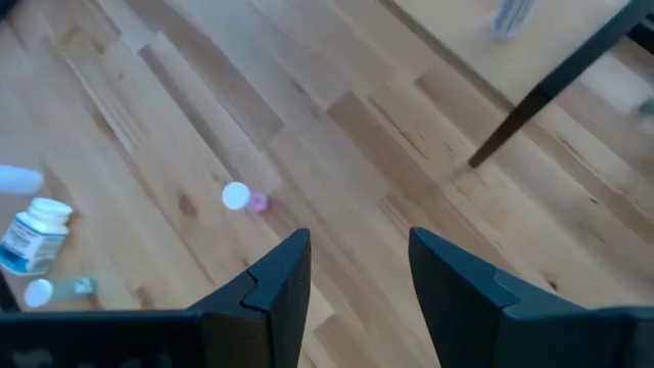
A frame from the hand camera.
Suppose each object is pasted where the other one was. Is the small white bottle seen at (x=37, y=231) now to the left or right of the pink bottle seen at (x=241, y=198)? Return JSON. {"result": "right"}
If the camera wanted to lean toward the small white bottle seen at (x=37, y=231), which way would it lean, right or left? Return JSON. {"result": "left"}
